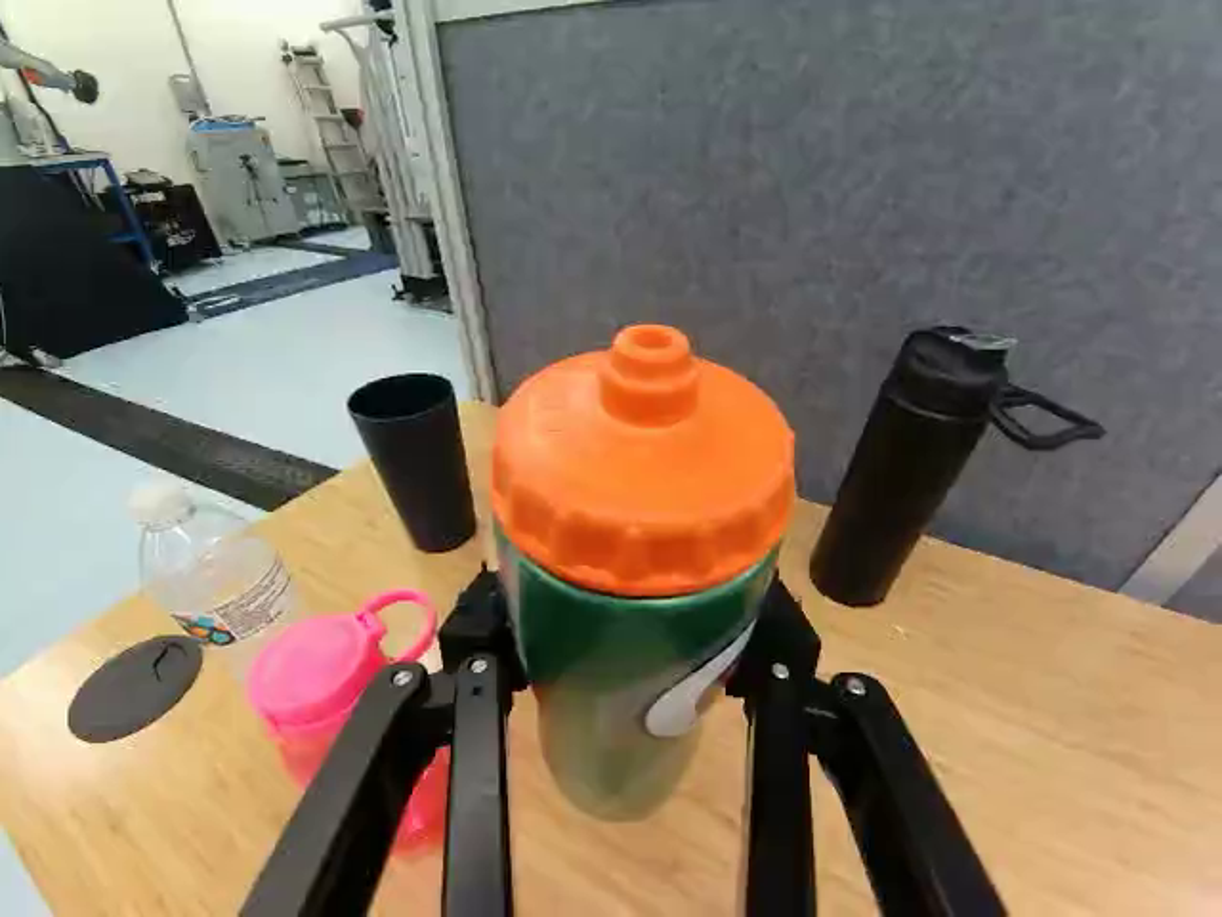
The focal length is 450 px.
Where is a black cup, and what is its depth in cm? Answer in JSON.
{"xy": [392, 421], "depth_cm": 37.5}
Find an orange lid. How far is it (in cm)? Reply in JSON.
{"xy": [642, 463], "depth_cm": 7.8}
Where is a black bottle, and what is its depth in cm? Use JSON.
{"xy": [948, 386], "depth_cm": 29.7}
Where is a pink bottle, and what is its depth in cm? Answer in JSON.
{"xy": [308, 679], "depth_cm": 19.6}
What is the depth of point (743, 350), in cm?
52.5
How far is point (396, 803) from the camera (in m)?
0.107
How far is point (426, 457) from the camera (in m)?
0.410
